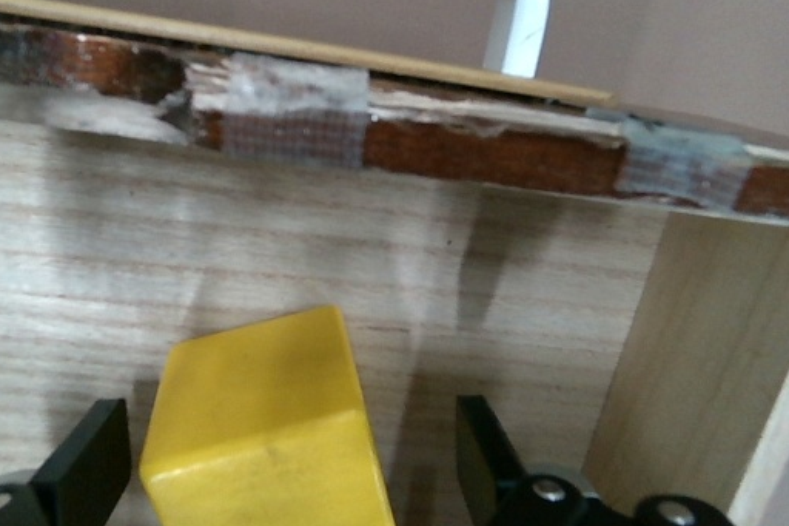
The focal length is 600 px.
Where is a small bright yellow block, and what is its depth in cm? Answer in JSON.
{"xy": [258, 465], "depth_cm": 12.2}
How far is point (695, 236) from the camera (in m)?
0.158
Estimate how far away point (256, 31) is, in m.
0.259
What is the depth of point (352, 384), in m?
0.132
